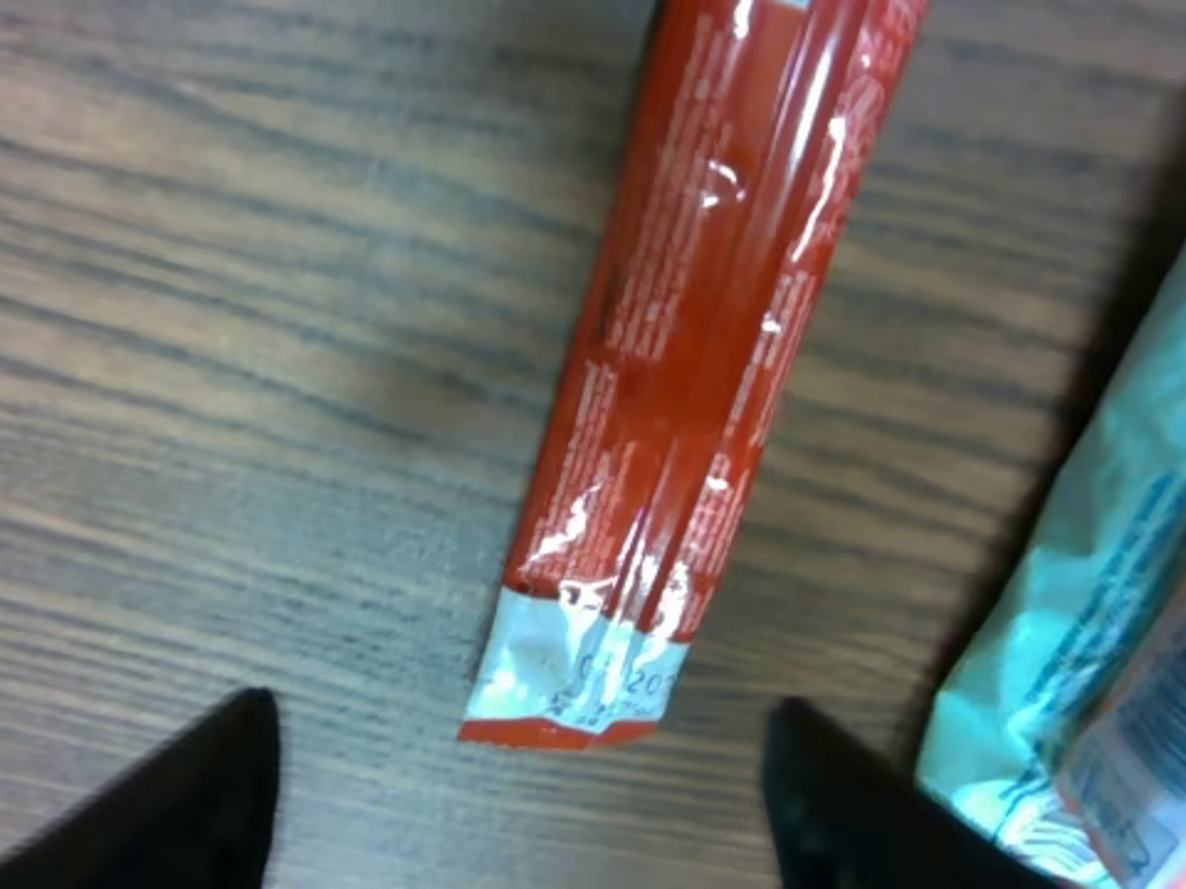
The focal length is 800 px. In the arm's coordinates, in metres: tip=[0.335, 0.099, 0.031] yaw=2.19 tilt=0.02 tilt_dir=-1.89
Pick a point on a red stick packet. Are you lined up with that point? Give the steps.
Red stick packet: pixel (769, 70)
Spot straight below the gripper: (531, 601)
Offset right in the image ≈ 0.027 m
Offset up in the image ≈ 0.072 m
Image right, in the arm's axes = (cos(yaw), sin(yaw)) = (cos(2.19), sin(2.19)) = (-0.580, 0.814)
Image up, in the arm's axes = (-sin(yaw), cos(yaw)) = (-0.814, -0.580)
Move = offset right × image right + offset up × image up = 0.027 × (-0.580, 0.814) + 0.072 × (-0.814, -0.580) = (-0.074, -0.020) m
Target = tip + move = (0.335, 0.099) + (-0.074, -0.020) = (0.261, 0.079) m
Distance to move = √((-0.074)² + (-0.020)²) = 0.077 m
Lined up (within 0.02 m)? 0.077 ≥ 0.02, so no
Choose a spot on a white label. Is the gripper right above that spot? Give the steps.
White label: pixel (576, 670)
Spot straight below the gripper: (531, 601)
Offset right in the image ≈ 0.007 m
Offset up in the image ≈ -0.012 m
Image right, in the arm's axes = (cos(yaw), sin(yaw)) = (cos(2.19), sin(2.19)) = (-0.580, 0.814)
Image up, in the arm's axes = (-sin(yaw), cos(yaw)) = (-0.814, -0.580)
Move = offset right × image right + offset up × image up = 0.007 × (-0.580, 0.814) + (-0.012) × (-0.814, -0.580) = (0.006, 0.013) m
Target = tip + move = (0.335, 0.099) + (0.006, 0.013) = (0.341, 0.112) m
Distance to move = √(0.006² + 0.013²) = 0.014 m
Lined up (within 0.02 m)? 0.014 < 0.02, so yes
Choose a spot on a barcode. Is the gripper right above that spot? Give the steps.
Barcode: pixel (1182, 719)
Spot straight below the gripper: (531, 601)
Offset right in the image ≈ 0.075 m
Offset up in the image ≈ 0.004 m
Image right, in the arm's axes = (cos(yaw), sin(yaw)) = (cos(2.19), sin(2.19)) = (-0.580, 0.814)
Image up, in the arm's axes = (-sin(yaw), cos(yaw)) = (-0.814, -0.580)
Move = offset right × image right + offset up × image up = 0.075 × (-0.580, 0.814) + 0.004 × (-0.814, -0.580) = (-0.047, 0.059) m
Target = tip + move = (0.335, 0.099) + (-0.047, 0.059) = (0.288, 0.158) m
Distance to move = √((-0.047)² + 0.059²) = 0.075 m
Lined up (within 0.02 m)? 0.075 ≥ 0.02, so no
